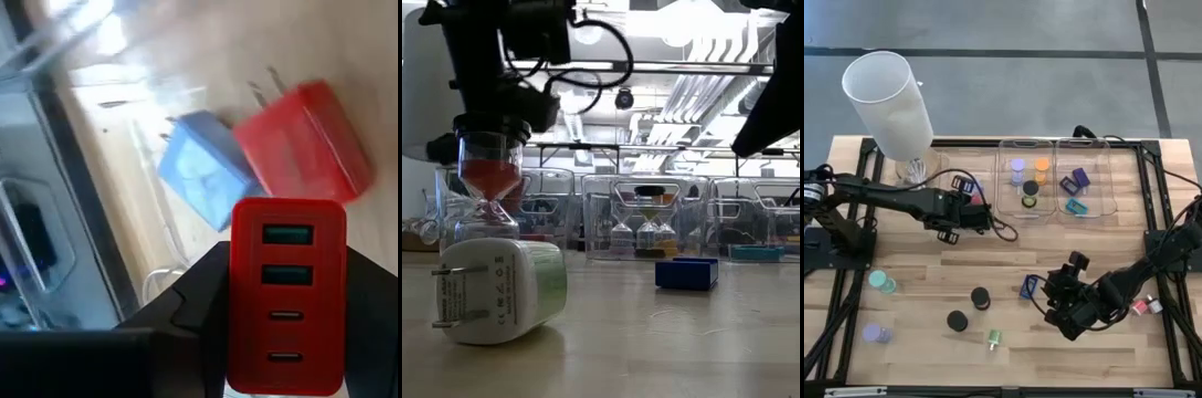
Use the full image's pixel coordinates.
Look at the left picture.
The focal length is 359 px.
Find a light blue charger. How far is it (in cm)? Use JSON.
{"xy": [206, 176], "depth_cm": 19.4}
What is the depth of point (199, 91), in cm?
21.7
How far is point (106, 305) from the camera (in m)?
0.357
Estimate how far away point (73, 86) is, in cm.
29.5
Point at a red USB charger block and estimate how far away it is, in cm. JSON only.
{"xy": [290, 293], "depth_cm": 8.3}
